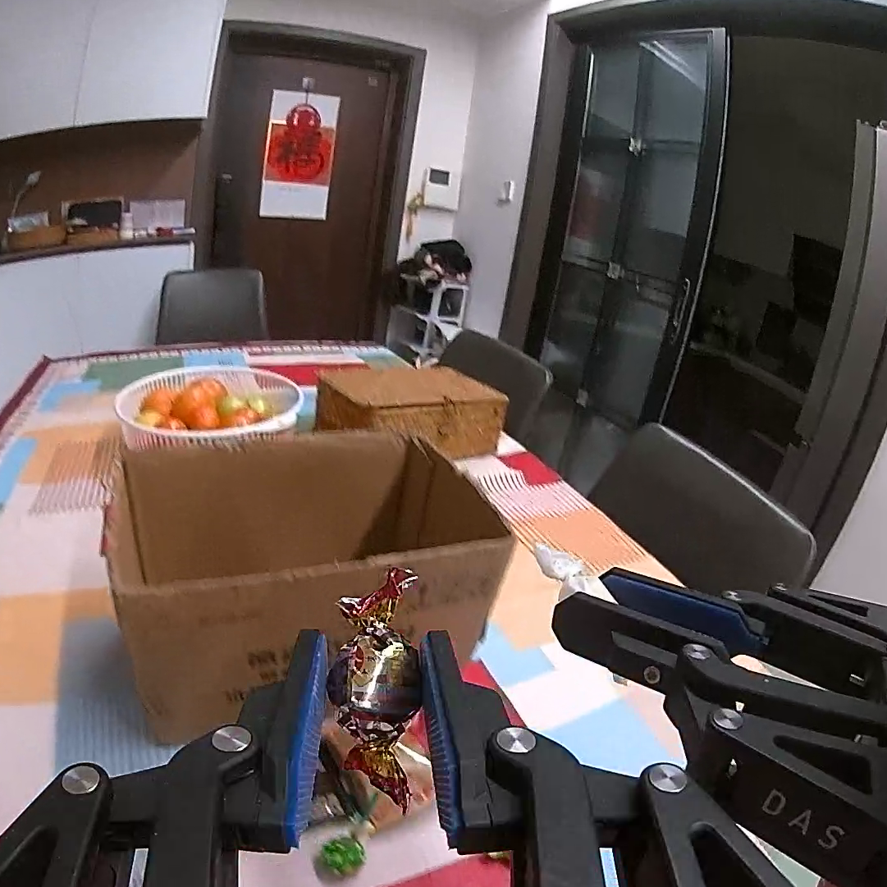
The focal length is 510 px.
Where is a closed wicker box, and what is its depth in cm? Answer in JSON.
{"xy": [412, 412], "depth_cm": 63.1}
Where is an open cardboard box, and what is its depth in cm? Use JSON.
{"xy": [297, 584], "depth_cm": 24.4}
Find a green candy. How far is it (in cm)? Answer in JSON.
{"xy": [342, 855], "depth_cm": 23.4}
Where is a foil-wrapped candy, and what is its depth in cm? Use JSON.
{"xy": [375, 683], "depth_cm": 10.9}
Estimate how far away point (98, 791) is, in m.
0.061
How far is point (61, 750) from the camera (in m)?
0.271
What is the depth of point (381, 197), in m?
2.125
